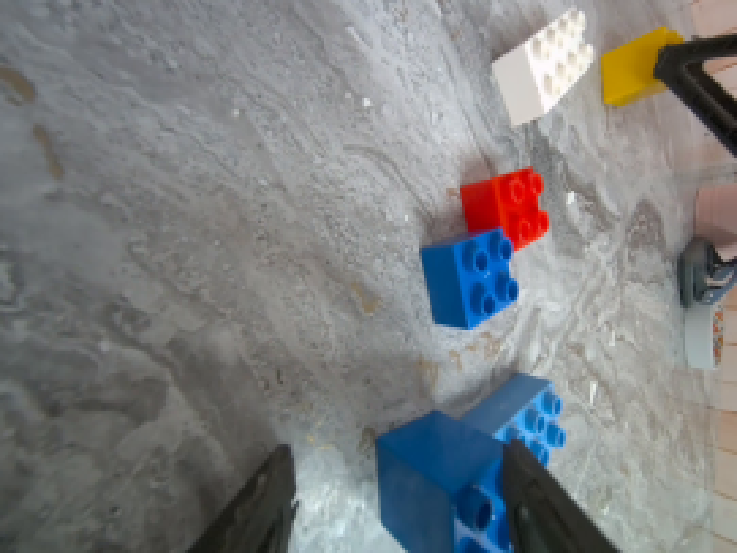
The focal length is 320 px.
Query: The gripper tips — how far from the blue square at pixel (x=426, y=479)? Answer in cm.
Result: 1.2 centimeters
